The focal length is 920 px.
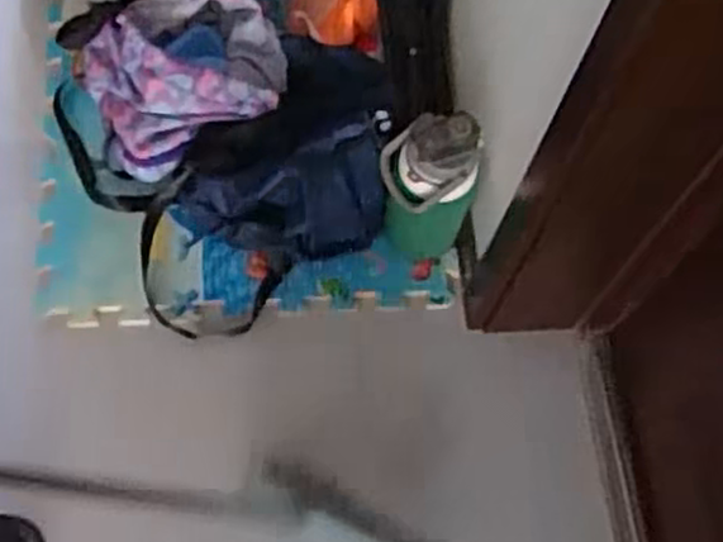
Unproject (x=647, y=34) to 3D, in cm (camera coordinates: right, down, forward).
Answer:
(24.9, -20.6, 82.3)

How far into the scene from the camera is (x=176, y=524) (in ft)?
3.75

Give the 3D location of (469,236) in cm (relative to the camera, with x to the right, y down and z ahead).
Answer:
(14.8, -4.8, 128.1)

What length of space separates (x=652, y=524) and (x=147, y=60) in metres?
0.89

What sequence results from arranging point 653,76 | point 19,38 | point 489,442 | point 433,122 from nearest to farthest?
point 653,76 → point 433,122 → point 489,442 → point 19,38

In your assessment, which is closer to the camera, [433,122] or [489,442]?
[433,122]

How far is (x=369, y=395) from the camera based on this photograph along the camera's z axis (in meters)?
1.20

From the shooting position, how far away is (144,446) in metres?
1.16

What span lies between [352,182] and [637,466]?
1.722 ft

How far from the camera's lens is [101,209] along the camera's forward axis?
1292mm

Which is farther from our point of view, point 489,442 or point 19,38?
point 19,38

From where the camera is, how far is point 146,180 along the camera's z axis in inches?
50.06

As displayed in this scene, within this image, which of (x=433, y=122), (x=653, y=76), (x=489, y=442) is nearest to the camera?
(x=653, y=76)

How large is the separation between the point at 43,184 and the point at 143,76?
9.15 inches

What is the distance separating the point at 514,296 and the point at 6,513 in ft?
2.31

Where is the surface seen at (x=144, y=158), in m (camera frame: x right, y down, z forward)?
(-0.301, -0.156, 1.270)

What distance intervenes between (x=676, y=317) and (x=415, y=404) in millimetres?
344

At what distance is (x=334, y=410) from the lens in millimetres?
1191

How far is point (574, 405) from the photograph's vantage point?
124.8 cm

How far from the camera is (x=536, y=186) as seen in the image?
3.570 ft

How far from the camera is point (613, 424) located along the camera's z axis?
1.25m

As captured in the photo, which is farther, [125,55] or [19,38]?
[19,38]

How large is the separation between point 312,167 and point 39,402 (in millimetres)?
470
